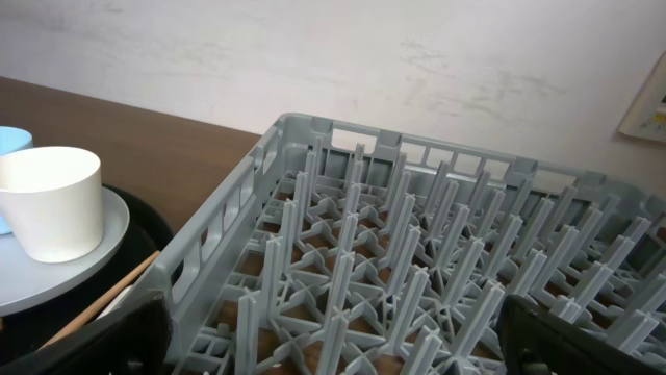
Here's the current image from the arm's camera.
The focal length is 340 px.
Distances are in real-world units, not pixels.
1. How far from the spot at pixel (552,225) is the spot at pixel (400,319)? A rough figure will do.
30 cm
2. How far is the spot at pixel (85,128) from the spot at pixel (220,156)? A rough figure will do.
23 cm
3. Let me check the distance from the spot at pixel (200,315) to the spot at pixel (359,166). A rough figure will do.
27 cm
